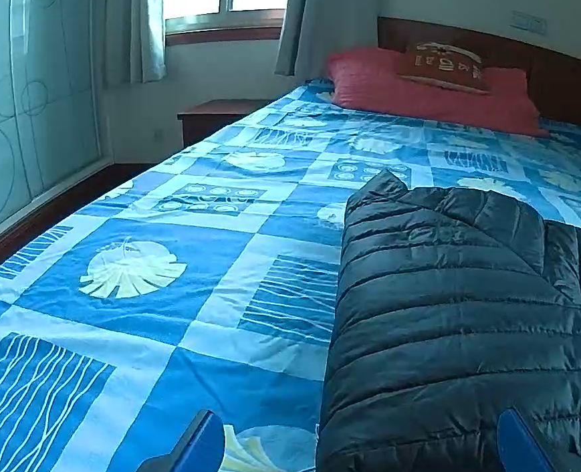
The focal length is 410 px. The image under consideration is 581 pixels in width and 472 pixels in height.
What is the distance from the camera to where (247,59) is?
1.843m

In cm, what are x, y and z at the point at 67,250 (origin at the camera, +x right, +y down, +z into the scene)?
(-31.0, 0.7, 51.2)

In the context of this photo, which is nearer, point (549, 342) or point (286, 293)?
point (549, 342)

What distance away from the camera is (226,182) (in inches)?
28.41

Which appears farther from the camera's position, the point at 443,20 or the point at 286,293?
the point at 443,20

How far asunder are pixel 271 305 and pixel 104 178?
6.746 ft

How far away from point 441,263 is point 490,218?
4.10 inches

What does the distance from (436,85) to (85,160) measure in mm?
1799

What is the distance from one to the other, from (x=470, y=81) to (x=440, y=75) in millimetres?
107

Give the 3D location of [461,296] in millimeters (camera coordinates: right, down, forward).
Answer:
(121, 41, 273)

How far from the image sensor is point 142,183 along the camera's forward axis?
28.87 inches

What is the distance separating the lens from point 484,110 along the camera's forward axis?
1.270 metres

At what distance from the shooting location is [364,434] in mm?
203

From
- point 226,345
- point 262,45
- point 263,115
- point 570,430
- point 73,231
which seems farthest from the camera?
point 262,45

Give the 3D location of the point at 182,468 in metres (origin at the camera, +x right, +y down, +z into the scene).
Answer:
(-0.027, 0.053, 0.084)

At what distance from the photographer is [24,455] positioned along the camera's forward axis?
0.244 meters

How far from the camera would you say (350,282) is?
0.337 metres

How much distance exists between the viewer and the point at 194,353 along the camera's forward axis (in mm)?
348

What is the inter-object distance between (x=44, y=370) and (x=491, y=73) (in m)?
1.641

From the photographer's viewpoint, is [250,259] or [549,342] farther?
[250,259]

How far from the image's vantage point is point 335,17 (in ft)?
5.206

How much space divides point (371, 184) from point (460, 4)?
146.9 centimetres

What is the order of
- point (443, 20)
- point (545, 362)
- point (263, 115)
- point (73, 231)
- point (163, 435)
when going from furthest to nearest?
1. point (443, 20)
2. point (263, 115)
3. point (73, 231)
4. point (163, 435)
5. point (545, 362)
